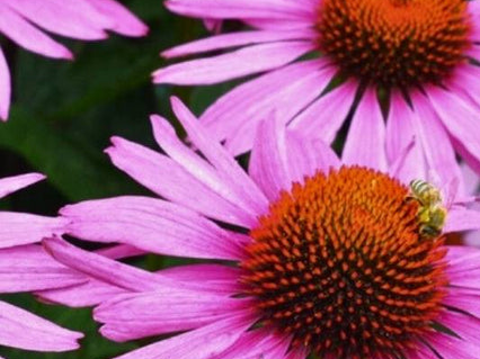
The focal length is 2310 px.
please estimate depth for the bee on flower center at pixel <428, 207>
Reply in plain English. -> Along the camera's viewing axis, the bee on flower center at pixel <428, 207> is 40.2 cm out.
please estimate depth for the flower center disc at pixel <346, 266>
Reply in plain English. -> Along the camera's viewing axis, the flower center disc at pixel <346, 266> is 39.9 cm out.
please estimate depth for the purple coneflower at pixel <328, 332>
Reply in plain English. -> Along the camera's viewing axis, the purple coneflower at pixel <328, 332> is 39.7 cm out.
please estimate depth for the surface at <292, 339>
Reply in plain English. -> Along the camera's viewing axis, the surface at <292, 339> is 39.6 cm out.
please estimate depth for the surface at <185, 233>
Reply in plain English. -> Along the camera's viewing axis, the surface at <185, 233> is 39.5 cm out.
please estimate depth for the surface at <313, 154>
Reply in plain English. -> Along the camera's viewing axis, the surface at <313, 154> is 42.5 cm out.
